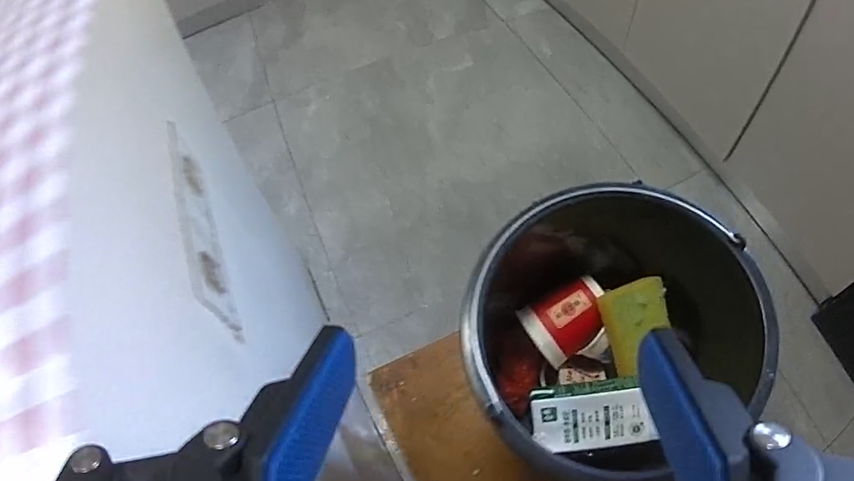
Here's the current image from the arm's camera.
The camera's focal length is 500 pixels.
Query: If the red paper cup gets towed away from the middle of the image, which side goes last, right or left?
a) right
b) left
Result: b) left
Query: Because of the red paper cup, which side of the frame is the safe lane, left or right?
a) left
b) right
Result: a) left
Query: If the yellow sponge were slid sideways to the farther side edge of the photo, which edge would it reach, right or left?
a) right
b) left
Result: b) left
